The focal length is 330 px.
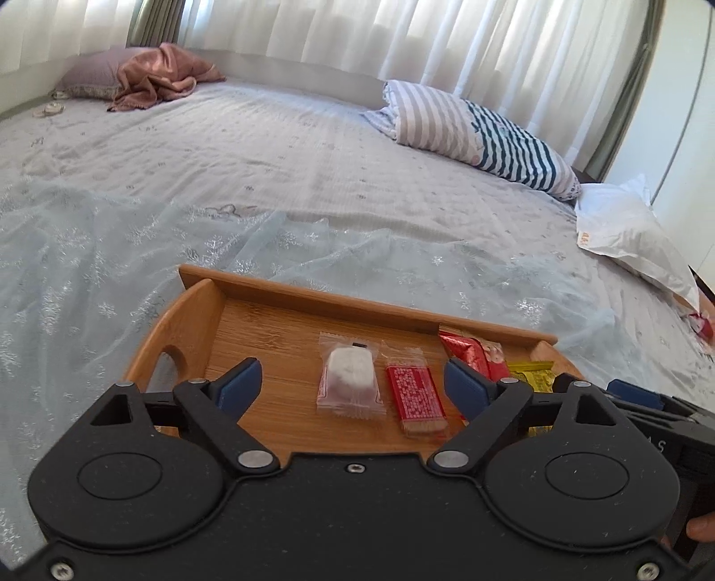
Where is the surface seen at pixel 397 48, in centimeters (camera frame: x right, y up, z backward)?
(17.9, 101.9, -119.6)

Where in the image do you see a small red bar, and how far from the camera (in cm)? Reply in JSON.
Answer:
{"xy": [414, 396], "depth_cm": 22.3}

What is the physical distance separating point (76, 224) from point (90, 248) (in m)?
0.060

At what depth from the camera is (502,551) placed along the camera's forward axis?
0.113 feet

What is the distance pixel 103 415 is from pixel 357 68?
5.075 ft

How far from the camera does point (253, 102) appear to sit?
2.962 ft

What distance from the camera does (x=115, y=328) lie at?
18.7 cm

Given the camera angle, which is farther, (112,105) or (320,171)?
(112,105)

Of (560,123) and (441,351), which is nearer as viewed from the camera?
(441,351)

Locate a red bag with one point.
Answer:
(469,353)

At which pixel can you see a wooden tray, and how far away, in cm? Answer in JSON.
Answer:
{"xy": [286, 295], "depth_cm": 25.5}

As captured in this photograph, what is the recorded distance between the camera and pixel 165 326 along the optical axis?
17.7 centimetres

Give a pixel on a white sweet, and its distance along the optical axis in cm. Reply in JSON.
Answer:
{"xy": [350, 378], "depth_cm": 20.8}

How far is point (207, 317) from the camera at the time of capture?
21.9cm

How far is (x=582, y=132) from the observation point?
136.0 centimetres

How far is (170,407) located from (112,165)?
1.581 feet

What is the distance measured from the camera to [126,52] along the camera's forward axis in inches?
27.95

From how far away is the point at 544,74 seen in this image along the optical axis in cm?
122.1

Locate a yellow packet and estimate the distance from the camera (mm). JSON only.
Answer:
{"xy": [534, 373], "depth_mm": 265}

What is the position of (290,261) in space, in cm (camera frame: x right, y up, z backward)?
(-6.2, 2.0, -31.4)

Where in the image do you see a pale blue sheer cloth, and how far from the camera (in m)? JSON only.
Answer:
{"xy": [90, 250], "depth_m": 0.212}

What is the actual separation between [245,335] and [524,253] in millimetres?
523

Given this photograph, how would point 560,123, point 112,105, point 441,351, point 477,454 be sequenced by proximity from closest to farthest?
point 477,454 → point 441,351 → point 112,105 → point 560,123
